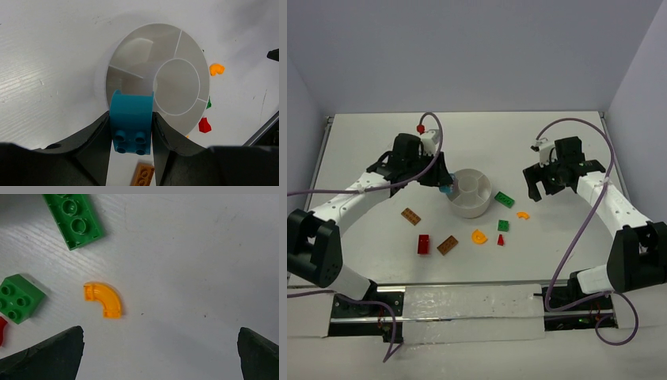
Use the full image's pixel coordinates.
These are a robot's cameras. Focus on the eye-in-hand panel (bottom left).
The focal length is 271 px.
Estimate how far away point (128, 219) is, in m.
0.231
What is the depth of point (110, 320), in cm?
25.8
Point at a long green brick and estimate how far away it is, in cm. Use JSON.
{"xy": [69, 205], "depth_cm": 22.4}
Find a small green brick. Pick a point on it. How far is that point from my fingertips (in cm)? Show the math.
Where the fingertips would meet: pixel (159, 332), depth: about 14.9 cm
Small green brick: pixel (17, 299), depth: about 23.5 cm
Forward = object depth - fingertip depth = 23.5 - 14.9 = 8.6 cm
Right of the fingertips: about -12.8 cm
Down from the fingertips: about -1.9 cm
Total distance = sqrt(forward^2 + right^2 + down^2) = sqrt(8.6^2 + (-12.8)^2 + (-1.9)^2) = 15.5 cm
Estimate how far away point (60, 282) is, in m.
0.250
